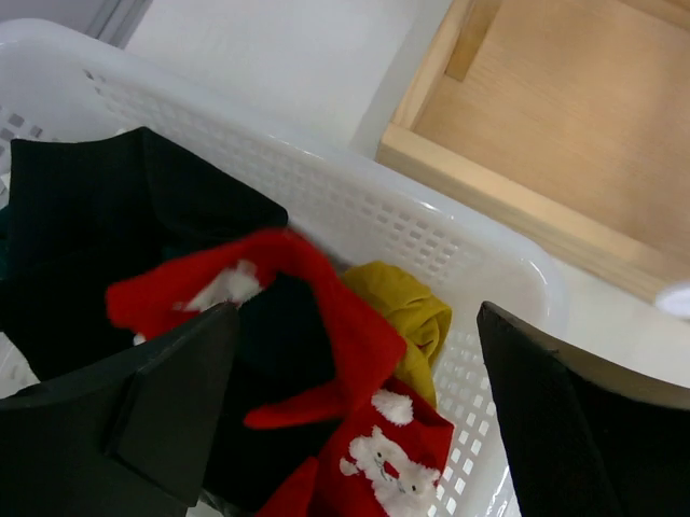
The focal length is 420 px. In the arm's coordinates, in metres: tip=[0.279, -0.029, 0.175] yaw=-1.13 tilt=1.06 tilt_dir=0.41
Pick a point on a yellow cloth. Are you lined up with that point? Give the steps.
Yellow cloth: pixel (394, 293)
Going straight down, the gripper lands at: (348, 320)
Error right in the image ≈ 0.028 m
Error up in the image ≈ 0.018 m
Image right, in the arm's axes = (cos(yaw), sin(yaw)) = (cos(-1.13), sin(-1.13)) = (0.427, -0.904)
Image up, in the arm's axes = (-sin(yaw), cos(yaw)) = (0.904, 0.427)
Move = error right × image right + error up × image up = 0.028 × (0.427, -0.904) + 0.018 × (0.904, 0.427) = (0.028, -0.018) m
New position = tip + move = (0.279, -0.029) + (0.028, -0.018) = (0.307, -0.047) m
Length of the move = √(0.028² + (-0.018)²) = 0.033 m
Lined up (within 0.02 m)? 0.033 ≥ 0.02, so no
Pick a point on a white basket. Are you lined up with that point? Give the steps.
White basket: pixel (70, 88)
Going straight down, the gripper lands at: (348, 320)
Error right in the image ≈ -0.165 m
Error up in the image ≈ 0.136 m
Image right, in the arm's axes = (cos(yaw), sin(yaw)) = (cos(-1.13), sin(-1.13)) = (0.427, -0.904)
Image up, in the arm's axes = (-sin(yaw), cos(yaw)) = (0.904, 0.427)
Move = error right × image right + error up × image up = -0.165 × (0.427, -0.904) + 0.136 × (0.904, 0.427) = (0.052, 0.207) m
New position = tip + move = (0.279, -0.029) + (0.052, 0.207) = (0.331, 0.178) m
Length of the move = √(0.052² + 0.207²) = 0.213 m
Lined up (within 0.02 m)? 0.213 ≥ 0.02, so no
